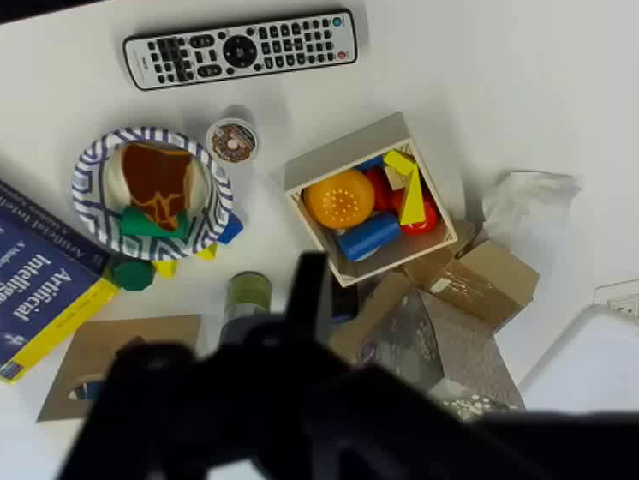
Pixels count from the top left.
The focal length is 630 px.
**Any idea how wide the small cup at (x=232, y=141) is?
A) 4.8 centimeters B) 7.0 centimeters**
A) 4.8 centimeters

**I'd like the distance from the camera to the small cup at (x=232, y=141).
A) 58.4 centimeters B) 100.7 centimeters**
A) 58.4 centimeters

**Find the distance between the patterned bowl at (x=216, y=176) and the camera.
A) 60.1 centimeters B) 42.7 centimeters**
A) 60.1 centimeters

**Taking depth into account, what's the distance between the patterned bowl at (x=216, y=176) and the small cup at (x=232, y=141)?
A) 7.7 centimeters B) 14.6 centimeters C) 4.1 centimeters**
C) 4.1 centimeters

